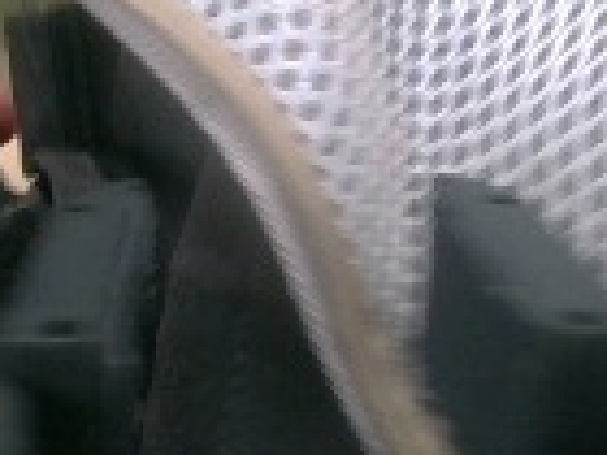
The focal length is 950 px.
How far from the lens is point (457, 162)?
0.374ft

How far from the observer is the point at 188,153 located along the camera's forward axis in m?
0.11

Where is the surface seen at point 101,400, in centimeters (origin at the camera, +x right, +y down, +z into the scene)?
(-1.5, 1.3, 7.1)

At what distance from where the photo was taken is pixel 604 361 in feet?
0.24

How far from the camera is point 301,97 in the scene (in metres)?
0.10

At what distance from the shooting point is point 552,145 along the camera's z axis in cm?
10.8

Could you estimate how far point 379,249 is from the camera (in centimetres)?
9.7

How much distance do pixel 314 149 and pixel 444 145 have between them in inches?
1.06

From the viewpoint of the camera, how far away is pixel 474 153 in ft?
0.37

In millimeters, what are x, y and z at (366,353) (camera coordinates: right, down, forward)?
(6, 12, 94)

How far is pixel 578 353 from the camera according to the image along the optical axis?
74 mm

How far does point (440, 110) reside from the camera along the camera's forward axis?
118 millimetres

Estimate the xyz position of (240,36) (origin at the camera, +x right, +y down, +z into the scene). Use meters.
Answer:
(-0.007, -0.020, 0.098)
